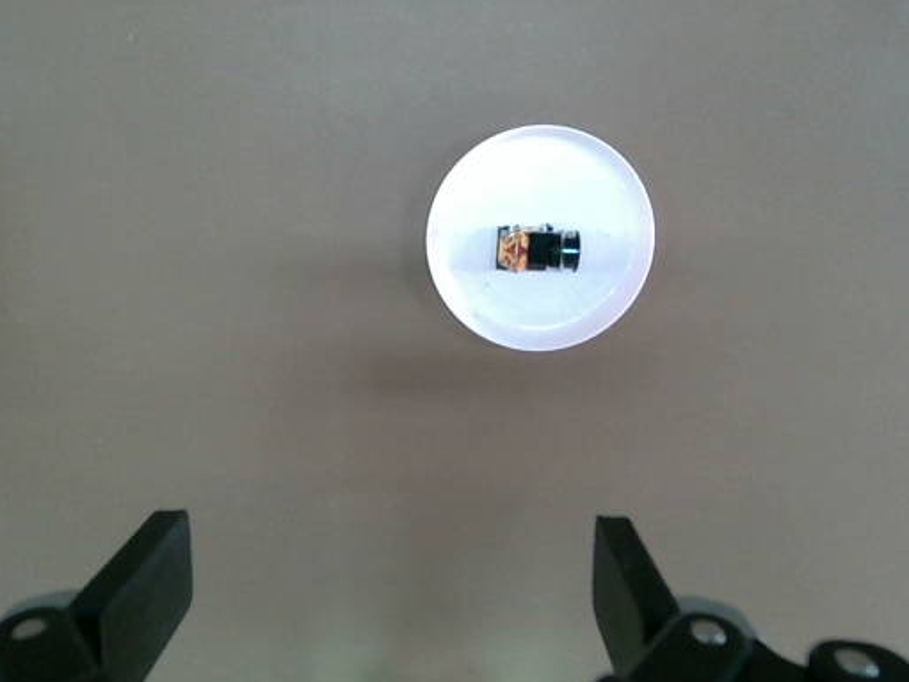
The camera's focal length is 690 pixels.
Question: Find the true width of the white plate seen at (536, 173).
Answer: 0.184 m

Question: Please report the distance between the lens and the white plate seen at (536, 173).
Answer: 0.566 m

